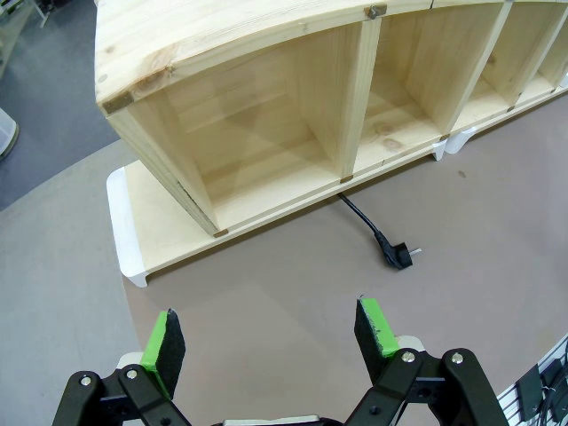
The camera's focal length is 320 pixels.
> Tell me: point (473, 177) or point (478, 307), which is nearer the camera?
Point (478, 307) is the nearer one.
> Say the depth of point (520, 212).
Roughly 46.6 centimetres from the viewpoint.
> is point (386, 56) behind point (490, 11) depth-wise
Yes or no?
yes
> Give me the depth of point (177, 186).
Estimated at 29.5 centimetres.
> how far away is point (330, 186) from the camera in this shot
Point (330, 186) sits about 45.2 centimetres away.
